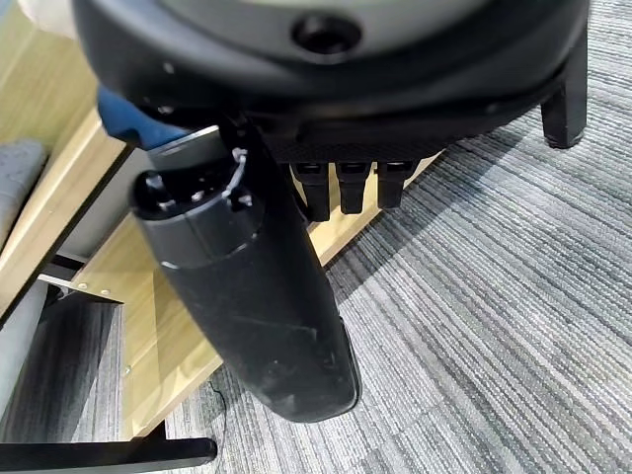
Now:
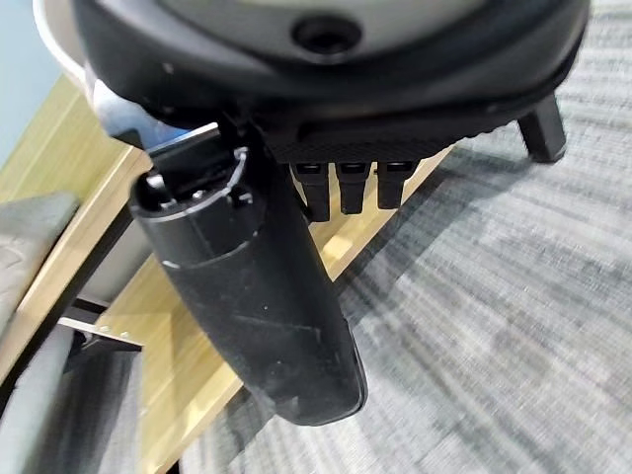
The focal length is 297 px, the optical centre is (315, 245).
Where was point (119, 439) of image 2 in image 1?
[102, 389]
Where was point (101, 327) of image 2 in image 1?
[79, 284]
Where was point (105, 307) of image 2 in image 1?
[83, 263]
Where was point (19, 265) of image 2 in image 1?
out of view
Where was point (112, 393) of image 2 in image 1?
[93, 343]
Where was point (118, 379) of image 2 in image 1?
[100, 330]
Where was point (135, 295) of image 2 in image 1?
[114, 253]
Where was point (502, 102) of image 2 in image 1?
on the gripper
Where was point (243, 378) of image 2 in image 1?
on the gripper
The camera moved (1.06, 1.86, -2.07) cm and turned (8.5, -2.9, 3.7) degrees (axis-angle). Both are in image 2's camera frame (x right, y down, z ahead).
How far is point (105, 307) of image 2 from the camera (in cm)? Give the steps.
Match in image 1: (83, 263)
Lens distortion: small
Corrected for the turn = (83, 263) rotated by (-8.5, 2.9, -3.7) degrees = (104, 321)
Parallax in y = 321 - 307 = 14 px
Pixels from centre = 321 - 245 = 76 px
Depth = (focal length * move down - pixels from centre * move ahead) / parallax = (297 * 1.86 - 76 * (-2.07)) / 14 = (552.42 - (-157.32)) / 14 = 709.74 / 14 = 50.7 cm
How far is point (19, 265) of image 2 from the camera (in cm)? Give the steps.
Match in image 1: out of view, so can't triangulate
Depth: about 19.8 cm
